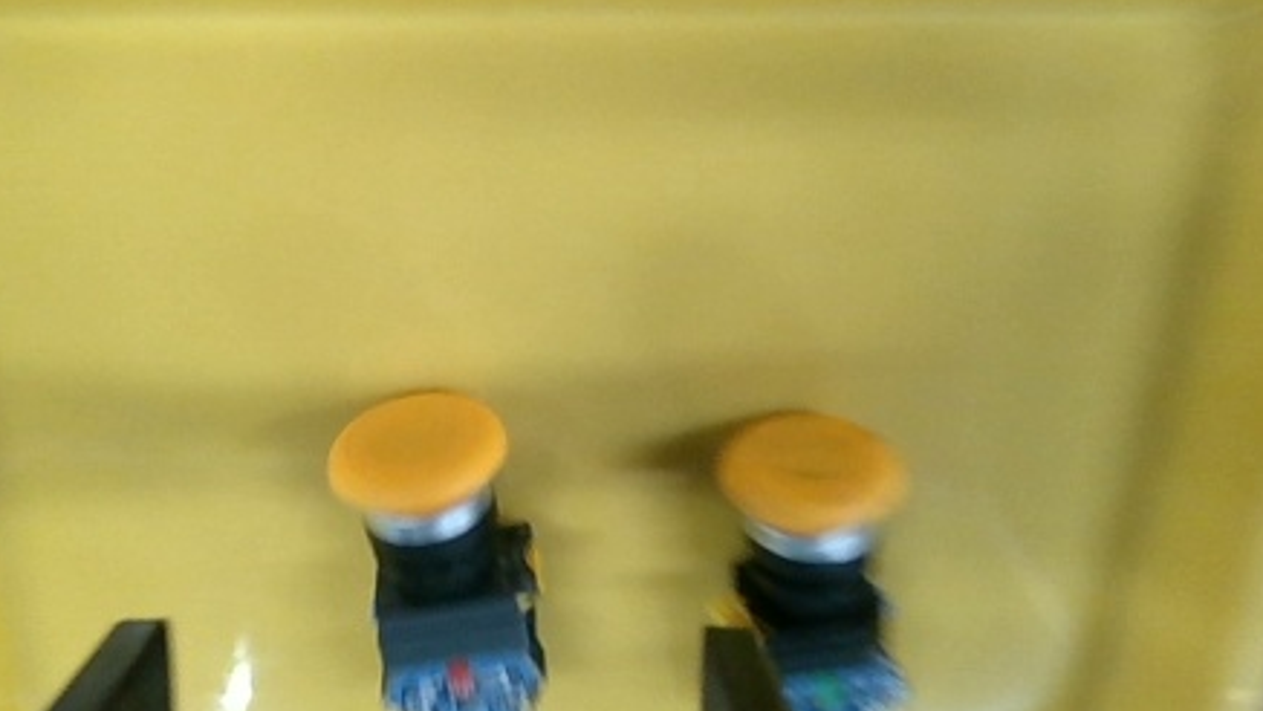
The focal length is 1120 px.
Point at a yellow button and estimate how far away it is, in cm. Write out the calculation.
Location: (414, 455)
Edge pixels: (328, 470), (507, 440)
Apparent size = √((507 − 328)² + (470 − 440)²) = 181 px
Real size ≈ 3.9 cm
Distance from the camera = focal length × real size ÷ apparent size = 1120 × 3.9 ÷ 181 = 24.1 cm
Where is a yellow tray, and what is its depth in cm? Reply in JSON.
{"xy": [105, 189], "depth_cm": 23.5}
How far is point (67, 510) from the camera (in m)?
0.262
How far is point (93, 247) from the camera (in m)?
0.239
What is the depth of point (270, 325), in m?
0.249
